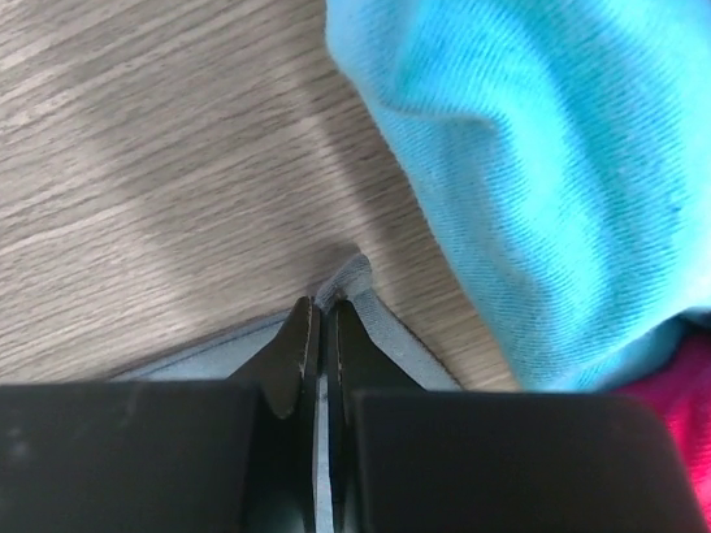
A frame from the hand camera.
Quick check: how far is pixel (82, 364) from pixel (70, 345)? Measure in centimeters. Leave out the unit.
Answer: 0.7
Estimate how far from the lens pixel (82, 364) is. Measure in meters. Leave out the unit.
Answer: 0.158
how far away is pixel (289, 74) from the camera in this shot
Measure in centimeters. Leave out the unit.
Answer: 13.4
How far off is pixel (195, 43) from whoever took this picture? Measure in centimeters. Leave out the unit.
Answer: 13.1
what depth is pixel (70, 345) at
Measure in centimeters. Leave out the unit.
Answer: 15.6
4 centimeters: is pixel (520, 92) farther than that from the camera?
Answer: yep
